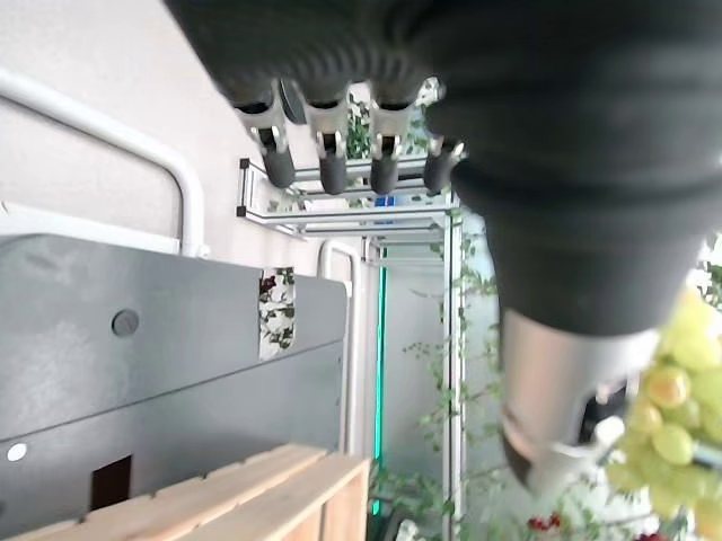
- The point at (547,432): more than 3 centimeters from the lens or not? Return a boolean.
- true
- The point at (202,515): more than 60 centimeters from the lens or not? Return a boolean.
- false
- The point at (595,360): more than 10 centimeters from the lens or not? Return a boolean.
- false
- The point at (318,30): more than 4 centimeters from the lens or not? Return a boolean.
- true
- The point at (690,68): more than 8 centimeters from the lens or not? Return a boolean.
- false
